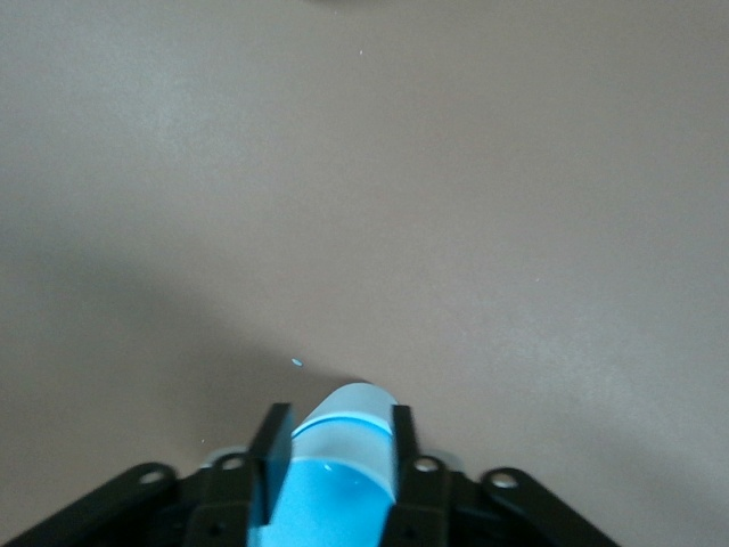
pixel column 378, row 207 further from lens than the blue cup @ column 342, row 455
Yes

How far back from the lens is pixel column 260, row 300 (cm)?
30.0 cm.

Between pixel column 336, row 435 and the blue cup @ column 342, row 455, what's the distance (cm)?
About 1.5 cm apart.

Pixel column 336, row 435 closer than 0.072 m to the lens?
No

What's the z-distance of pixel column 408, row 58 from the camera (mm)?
About 313 mm.

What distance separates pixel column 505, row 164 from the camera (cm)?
That's 31.3 cm.

